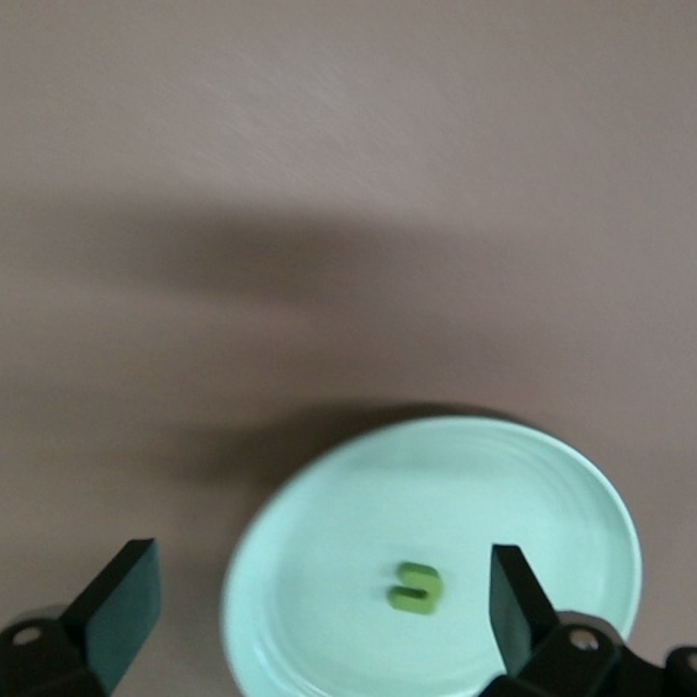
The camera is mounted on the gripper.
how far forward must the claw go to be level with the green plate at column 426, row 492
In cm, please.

around 10.0 cm

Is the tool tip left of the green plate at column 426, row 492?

yes

